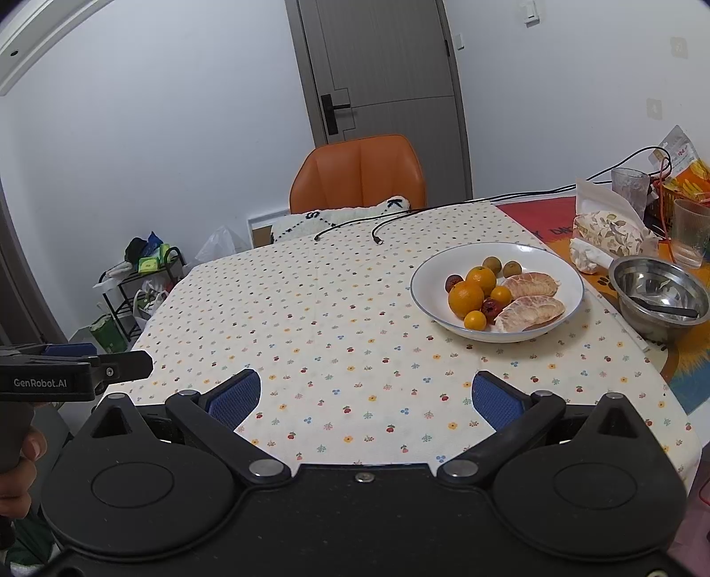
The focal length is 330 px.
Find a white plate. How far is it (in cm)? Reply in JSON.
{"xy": [430, 295], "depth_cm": 40.0}
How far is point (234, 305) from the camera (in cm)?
51.7
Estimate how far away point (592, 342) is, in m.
0.295
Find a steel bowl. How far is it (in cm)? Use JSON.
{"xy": [625, 273], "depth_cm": 32.7}
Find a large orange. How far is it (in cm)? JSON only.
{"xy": [467, 297], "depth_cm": 35.4}
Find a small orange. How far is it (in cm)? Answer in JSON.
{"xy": [484, 277], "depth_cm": 38.5}
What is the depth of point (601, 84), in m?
0.646
